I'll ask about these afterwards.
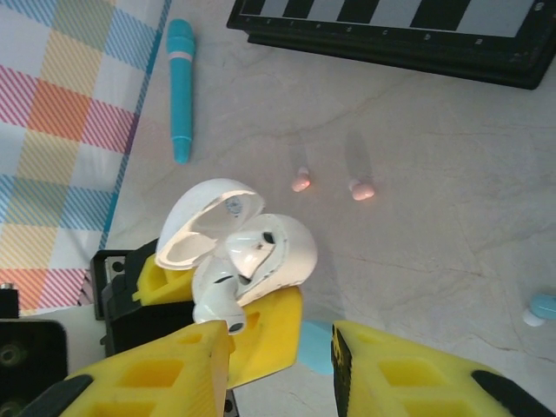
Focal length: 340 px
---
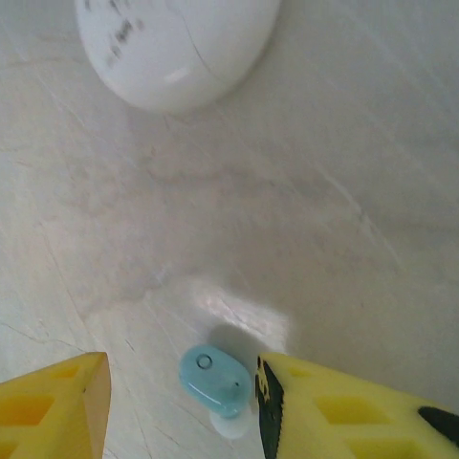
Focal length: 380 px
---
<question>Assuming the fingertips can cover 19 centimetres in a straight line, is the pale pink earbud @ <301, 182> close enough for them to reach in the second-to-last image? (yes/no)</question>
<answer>no</answer>
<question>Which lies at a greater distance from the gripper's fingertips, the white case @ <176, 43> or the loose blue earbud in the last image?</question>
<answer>the white case</answer>
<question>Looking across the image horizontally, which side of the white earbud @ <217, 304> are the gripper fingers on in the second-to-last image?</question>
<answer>right</answer>
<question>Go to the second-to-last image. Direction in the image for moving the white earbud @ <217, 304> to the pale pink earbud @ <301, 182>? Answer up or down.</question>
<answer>up</answer>
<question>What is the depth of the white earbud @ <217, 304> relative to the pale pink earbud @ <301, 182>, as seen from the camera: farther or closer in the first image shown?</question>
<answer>closer</answer>
